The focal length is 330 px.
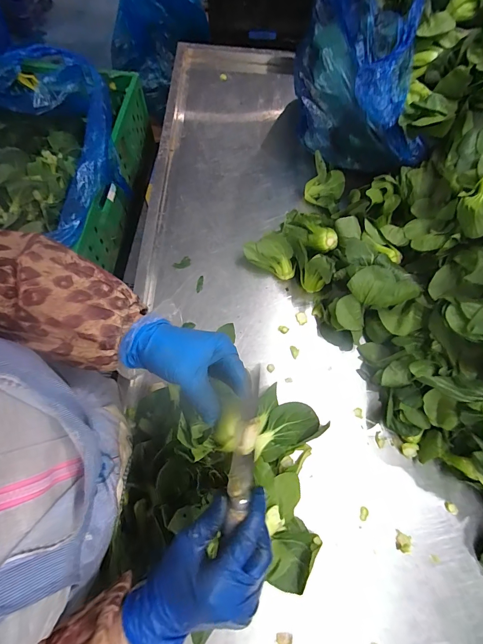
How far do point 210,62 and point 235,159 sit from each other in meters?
0.272

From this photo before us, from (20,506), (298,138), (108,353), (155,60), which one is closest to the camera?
(20,506)

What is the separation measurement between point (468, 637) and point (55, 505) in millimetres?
503

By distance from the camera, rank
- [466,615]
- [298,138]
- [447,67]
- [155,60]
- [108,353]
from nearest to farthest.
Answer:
[108,353] < [466,615] < [447,67] < [298,138] < [155,60]

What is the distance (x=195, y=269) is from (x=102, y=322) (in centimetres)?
28.2

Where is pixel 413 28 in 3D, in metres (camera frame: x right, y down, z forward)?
(0.225, -0.384, 0.434)

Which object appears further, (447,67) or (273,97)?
(273,97)

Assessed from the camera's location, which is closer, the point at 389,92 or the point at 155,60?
the point at 389,92

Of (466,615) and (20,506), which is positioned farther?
(466,615)

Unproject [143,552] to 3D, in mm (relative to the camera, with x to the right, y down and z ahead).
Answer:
(-115, 270, 388)

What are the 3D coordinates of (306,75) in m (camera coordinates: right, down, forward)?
(0.111, -0.421, 0.566)

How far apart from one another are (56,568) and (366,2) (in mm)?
750

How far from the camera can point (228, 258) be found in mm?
566

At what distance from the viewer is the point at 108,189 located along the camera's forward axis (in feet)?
2.233

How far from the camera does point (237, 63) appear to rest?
0.734m

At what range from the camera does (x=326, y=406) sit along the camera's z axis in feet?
1.597

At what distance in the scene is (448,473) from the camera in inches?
18.43

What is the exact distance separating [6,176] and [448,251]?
2.600 feet

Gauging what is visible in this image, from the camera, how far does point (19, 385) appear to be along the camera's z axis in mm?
212

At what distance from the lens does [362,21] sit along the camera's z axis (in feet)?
1.587

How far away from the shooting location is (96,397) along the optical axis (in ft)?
1.313

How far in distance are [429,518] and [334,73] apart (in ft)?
2.172

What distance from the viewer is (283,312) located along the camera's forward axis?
1.776ft
